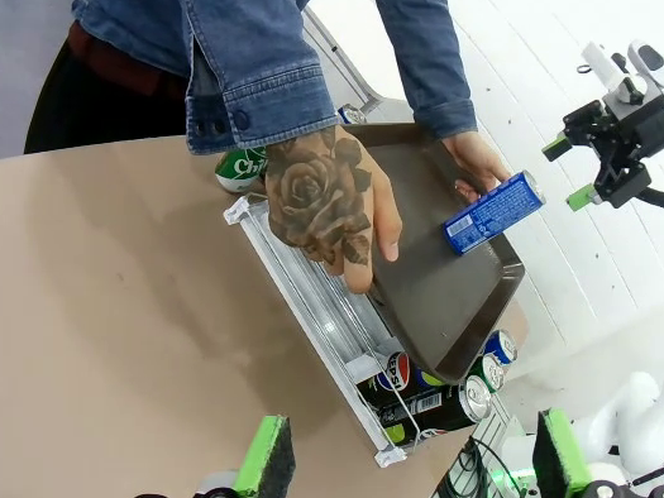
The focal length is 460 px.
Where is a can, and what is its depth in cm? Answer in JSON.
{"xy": [516, 199], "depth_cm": 52.1}
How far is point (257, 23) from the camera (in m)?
0.329
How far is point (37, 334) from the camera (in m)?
0.337
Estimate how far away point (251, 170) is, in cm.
54.8
